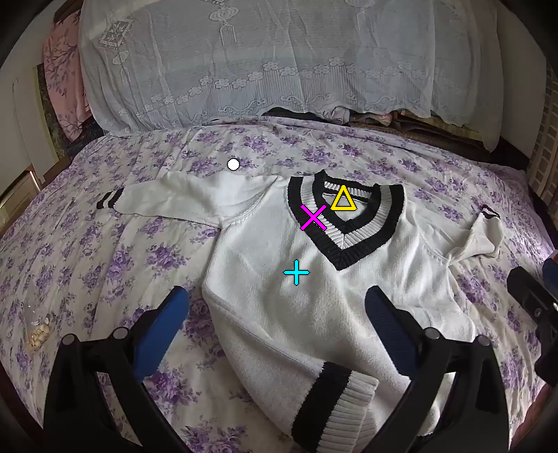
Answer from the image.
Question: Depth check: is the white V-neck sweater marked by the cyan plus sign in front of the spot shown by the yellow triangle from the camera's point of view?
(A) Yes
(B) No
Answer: (A) Yes

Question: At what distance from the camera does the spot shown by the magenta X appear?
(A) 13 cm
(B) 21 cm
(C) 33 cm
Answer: (C) 33 cm

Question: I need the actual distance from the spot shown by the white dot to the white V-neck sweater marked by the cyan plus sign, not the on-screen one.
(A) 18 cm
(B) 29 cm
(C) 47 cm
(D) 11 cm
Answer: (B) 29 cm

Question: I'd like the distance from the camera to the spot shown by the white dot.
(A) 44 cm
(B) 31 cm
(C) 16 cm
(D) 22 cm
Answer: (A) 44 cm

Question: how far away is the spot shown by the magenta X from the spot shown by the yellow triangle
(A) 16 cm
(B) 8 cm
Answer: (B) 8 cm

